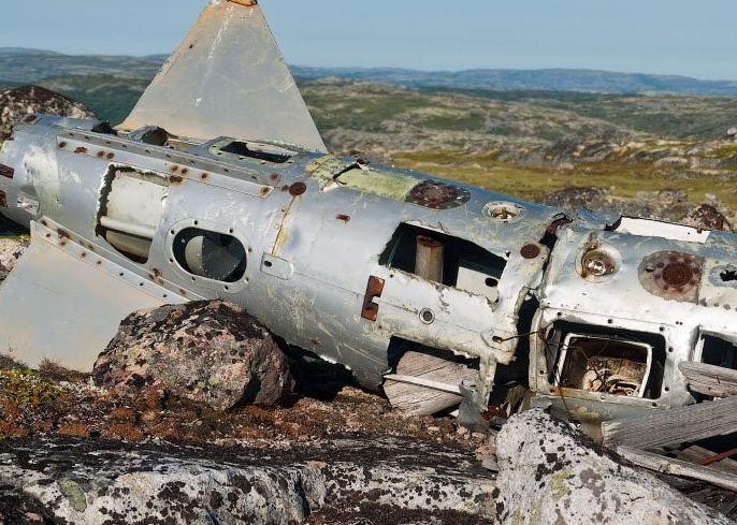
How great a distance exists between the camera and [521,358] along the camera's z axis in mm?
13763

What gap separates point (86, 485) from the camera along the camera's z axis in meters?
10.5

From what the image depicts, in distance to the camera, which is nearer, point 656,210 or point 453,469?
point 453,469

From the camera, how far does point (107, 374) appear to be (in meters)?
14.9

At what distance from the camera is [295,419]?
1476 cm

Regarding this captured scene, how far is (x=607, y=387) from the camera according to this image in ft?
47.5

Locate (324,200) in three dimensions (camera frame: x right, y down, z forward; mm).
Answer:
(-691, -999, 15025)

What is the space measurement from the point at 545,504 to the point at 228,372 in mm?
6534

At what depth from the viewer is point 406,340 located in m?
14.4

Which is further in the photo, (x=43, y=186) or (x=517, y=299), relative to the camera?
(x=43, y=186)

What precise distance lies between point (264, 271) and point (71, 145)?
15.6 feet

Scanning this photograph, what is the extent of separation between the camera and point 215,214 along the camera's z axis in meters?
15.4

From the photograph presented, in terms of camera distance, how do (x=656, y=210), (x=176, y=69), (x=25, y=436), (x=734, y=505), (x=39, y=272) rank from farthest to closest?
(x=656, y=210) > (x=176, y=69) > (x=39, y=272) > (x=25, y=436) > (x=734, y=505)

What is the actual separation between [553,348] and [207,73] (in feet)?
32.7

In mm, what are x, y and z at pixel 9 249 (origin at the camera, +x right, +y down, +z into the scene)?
(-7954, -290, 21313)

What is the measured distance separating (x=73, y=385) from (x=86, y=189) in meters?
3.57

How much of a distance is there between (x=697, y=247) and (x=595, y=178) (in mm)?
62302

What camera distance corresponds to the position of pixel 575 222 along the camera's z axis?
46.3 ft

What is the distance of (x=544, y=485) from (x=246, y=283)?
22.8 ft

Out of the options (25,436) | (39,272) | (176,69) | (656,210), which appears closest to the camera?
(25,436)

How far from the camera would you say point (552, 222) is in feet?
46.5

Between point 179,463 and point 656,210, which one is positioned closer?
point 179,463

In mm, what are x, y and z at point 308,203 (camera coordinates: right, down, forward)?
(-947, -946, 15019)
